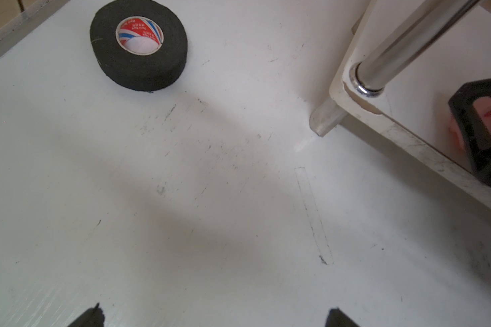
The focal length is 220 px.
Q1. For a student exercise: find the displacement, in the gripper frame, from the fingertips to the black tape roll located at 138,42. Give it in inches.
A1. To get to the black tape roll located at 138,42: 3.1 inches to the left, 4.5 inches up and 8.2 inches forward.

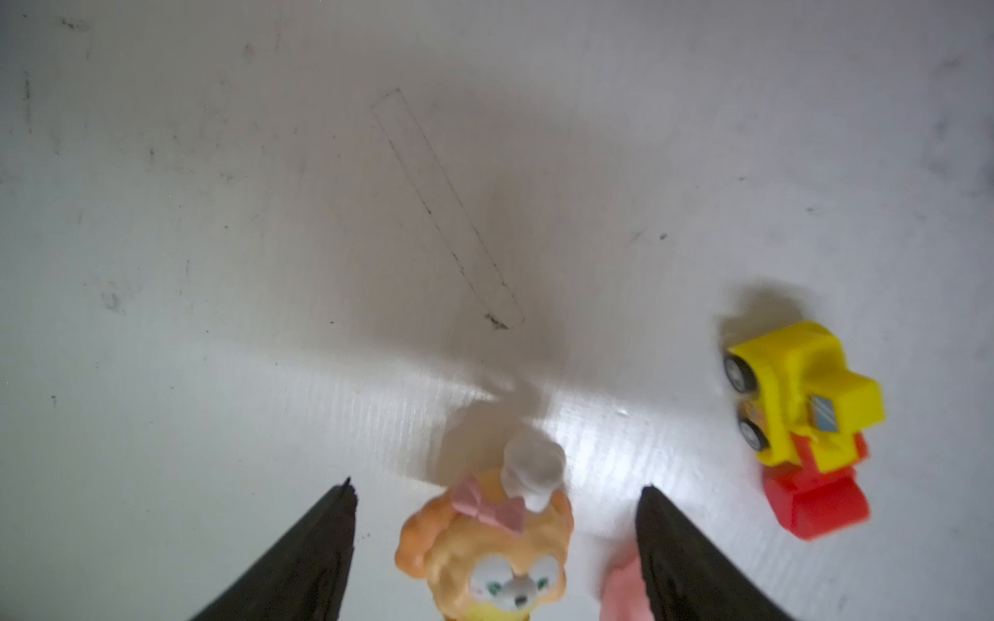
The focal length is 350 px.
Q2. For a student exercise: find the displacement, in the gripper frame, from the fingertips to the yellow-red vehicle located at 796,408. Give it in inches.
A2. To get to the yellow-red vehicle located at 796,408: 3.7 inches to the right, 0.5 inches up and 0.9 inches forward.

